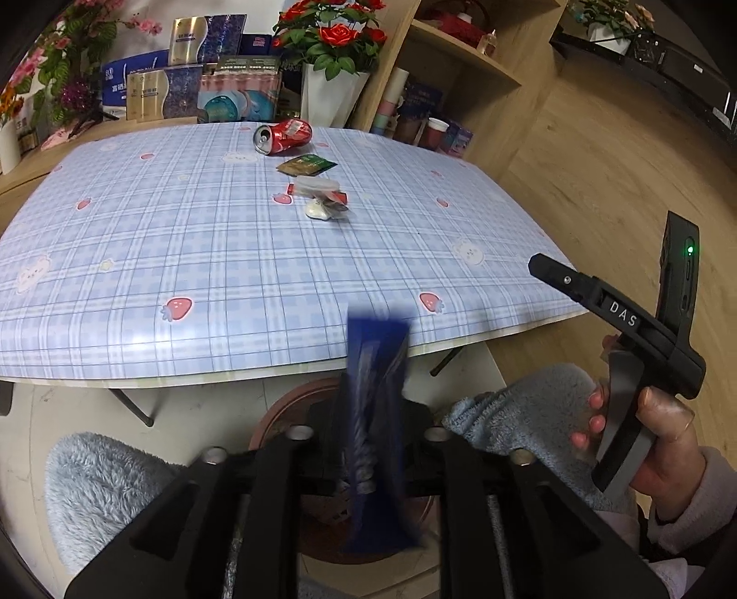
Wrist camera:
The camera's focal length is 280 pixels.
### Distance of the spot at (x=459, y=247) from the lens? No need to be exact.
41 cm.

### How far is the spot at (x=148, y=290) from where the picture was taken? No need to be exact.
21 cm.

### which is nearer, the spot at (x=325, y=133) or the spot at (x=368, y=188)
The spot at (x=368, y=188).

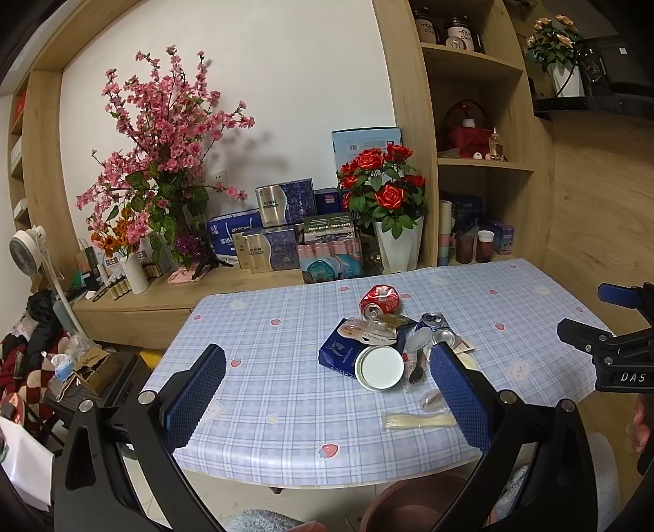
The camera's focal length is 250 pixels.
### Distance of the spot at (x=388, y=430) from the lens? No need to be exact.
33 cm.

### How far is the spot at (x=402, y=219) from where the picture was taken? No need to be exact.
67 cm.

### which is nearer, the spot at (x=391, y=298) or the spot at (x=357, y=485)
The spot at (x=357, y=485).

